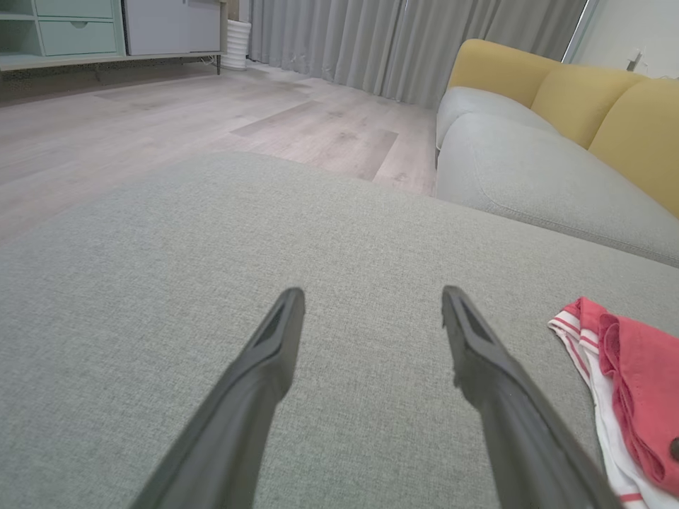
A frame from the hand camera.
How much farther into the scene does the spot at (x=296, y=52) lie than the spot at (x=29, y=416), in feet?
11.5

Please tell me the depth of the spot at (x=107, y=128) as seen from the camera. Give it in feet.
4.9

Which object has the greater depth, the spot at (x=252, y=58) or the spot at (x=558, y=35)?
spot at (x=252, y=58)

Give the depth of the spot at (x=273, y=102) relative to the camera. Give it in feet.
7.9

